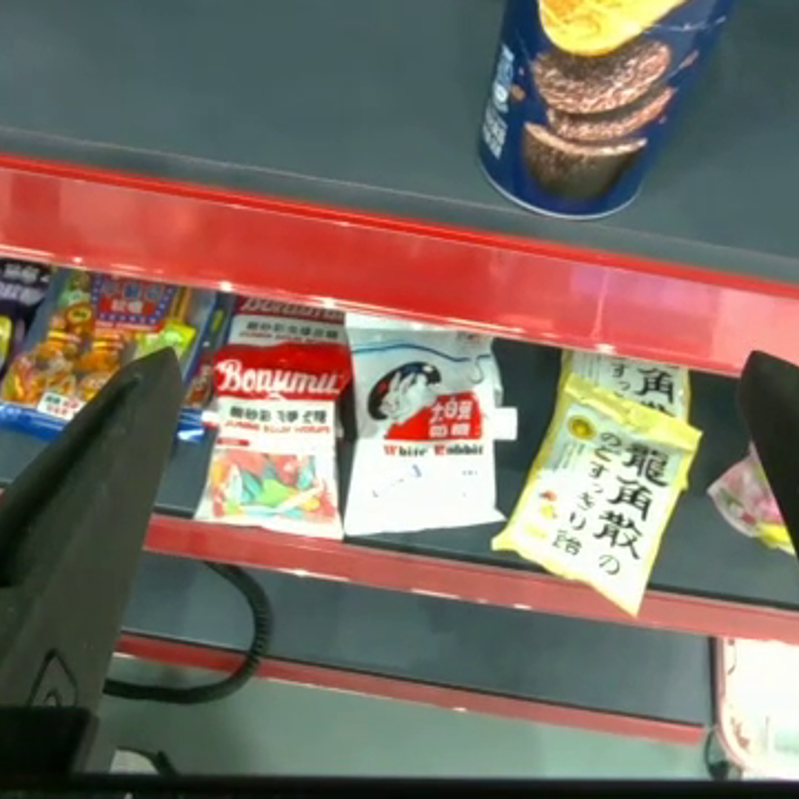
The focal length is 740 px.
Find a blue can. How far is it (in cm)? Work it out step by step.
Pixel: (595, 100)
Endpoints: (494, 78), (670, 113)
Apparent size = √((670 − 494)² + (113 − 78)²) = 179 px
Actual size ≈ 5.7 cm
Depth = focal length × actual size ÷ apparent size = 740 × 5.7 ÷ 179 = 23.6 cm
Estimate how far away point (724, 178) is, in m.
0.288
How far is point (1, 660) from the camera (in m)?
0.070
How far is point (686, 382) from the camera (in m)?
0.726
